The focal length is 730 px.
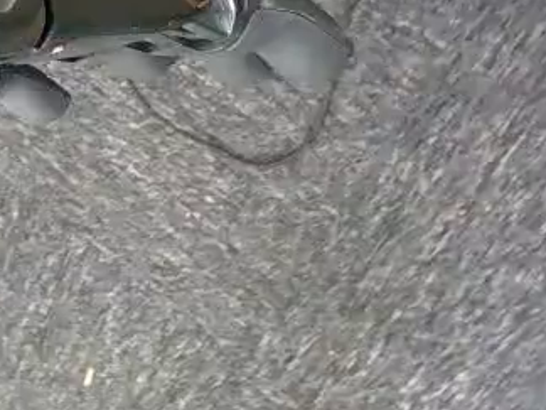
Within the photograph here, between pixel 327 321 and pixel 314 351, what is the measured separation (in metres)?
0.040

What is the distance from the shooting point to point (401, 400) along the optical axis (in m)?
0.749

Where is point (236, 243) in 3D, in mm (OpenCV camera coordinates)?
(-40, 41, 775)

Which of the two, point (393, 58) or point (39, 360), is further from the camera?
point (39, 360)

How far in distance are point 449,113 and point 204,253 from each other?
284 mm

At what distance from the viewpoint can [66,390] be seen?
3.024 feet

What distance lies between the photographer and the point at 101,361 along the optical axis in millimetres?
886

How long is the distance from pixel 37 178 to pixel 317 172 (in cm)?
34.6

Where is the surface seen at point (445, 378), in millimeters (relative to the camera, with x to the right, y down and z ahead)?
(161, 167, 727)

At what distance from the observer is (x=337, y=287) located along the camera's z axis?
0.746 m

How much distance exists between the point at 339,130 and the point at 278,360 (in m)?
0.254

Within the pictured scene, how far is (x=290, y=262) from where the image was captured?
0.757 m

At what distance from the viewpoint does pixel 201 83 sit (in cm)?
74.5

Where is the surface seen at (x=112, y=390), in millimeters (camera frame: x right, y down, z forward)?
(-203, 234, 891)

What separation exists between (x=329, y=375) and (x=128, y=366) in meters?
0.253

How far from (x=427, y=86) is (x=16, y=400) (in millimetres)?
678

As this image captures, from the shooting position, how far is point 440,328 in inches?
28.24

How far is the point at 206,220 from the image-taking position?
0.782 metres

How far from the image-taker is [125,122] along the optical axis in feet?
2.585
